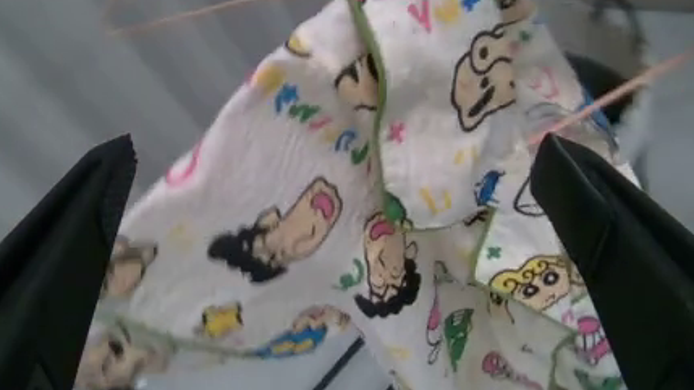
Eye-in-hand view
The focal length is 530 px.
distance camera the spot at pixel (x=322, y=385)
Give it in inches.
Roughly 51.1 inches.
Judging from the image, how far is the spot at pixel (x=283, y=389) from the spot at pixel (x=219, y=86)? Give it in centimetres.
approx 80.1 centimetres
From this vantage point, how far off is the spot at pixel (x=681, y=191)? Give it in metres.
1.277 metres from the camera.
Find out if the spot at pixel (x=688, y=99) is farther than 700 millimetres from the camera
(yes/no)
yes
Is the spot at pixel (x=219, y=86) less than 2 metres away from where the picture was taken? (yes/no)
yes
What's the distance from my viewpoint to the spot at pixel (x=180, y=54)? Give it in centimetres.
That's 126.9 centimetres.
